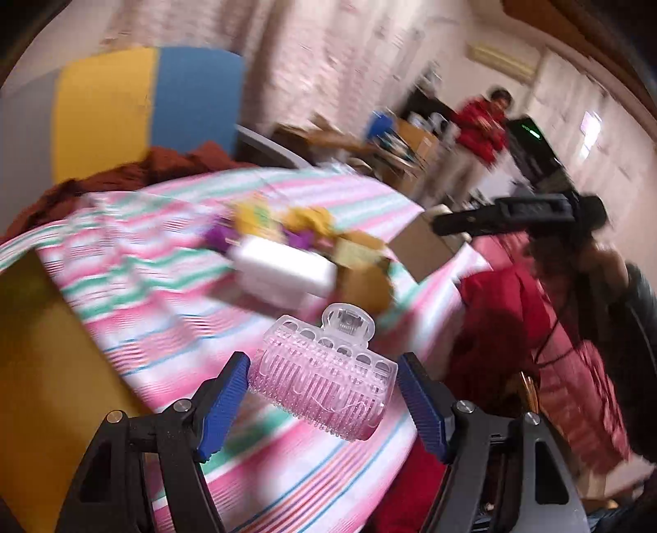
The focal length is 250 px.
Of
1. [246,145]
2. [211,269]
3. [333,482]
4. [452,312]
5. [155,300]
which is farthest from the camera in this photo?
[246,145]

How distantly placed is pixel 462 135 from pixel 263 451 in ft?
7.87

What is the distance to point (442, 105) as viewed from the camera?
1.77m

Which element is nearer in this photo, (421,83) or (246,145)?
(246,145)

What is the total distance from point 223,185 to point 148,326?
0.30 metres

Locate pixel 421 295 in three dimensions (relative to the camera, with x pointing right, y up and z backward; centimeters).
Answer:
(14.1, -1.4, -34.0)

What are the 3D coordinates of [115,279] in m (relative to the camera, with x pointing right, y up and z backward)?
(-0.211, 0.007, -0.193)

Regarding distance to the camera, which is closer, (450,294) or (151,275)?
(151,275)

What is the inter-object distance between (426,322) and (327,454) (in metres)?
0.21

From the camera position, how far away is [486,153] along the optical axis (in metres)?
1.56

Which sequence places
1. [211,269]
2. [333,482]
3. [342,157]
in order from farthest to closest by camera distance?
1. [342,157]
2. [211,269]
3. [333,482]

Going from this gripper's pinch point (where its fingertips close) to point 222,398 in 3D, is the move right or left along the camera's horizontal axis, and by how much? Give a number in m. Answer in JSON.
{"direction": "left", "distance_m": 0.034}

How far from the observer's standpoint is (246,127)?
957mm

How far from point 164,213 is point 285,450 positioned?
0.33 metres

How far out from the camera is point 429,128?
1875mm

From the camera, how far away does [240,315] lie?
0.722 ft

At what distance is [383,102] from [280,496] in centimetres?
207.3

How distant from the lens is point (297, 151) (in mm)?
1008

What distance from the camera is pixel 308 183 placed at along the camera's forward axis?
510 millimetres

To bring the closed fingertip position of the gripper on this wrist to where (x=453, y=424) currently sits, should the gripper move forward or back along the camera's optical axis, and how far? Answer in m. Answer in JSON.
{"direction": "back", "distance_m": 0.069}

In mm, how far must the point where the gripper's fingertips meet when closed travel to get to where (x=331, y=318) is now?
18

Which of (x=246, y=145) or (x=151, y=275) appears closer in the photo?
(x=151, y=275)

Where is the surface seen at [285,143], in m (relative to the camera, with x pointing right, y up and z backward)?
(-0.168, 0.642, -1.002)

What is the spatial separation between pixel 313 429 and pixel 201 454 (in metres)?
0.13

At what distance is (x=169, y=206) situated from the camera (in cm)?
30.8

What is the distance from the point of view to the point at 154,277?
212 millimetres

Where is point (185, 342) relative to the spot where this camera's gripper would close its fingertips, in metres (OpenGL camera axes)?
(-0.112, -0.012, -0.051)
